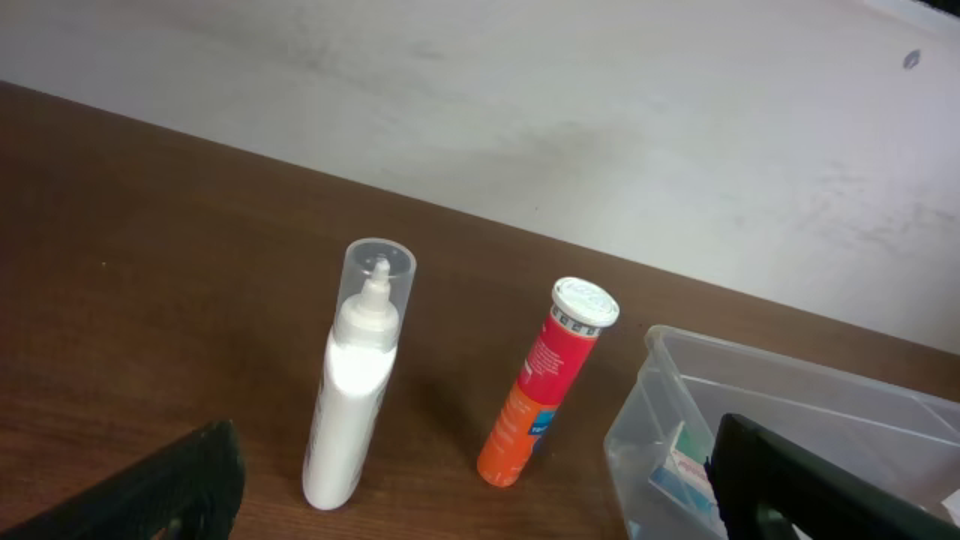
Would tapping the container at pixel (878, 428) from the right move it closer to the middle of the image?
Yes.
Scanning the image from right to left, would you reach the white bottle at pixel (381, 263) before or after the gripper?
After.
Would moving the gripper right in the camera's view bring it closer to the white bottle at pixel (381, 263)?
No.
